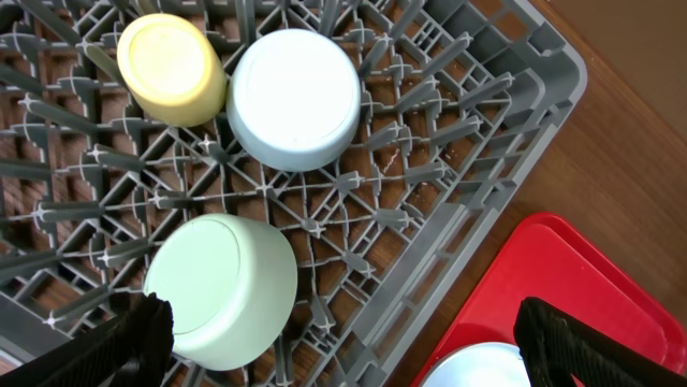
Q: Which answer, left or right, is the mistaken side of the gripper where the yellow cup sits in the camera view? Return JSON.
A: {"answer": "right"}
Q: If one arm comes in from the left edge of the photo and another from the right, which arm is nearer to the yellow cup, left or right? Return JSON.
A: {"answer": "left"}
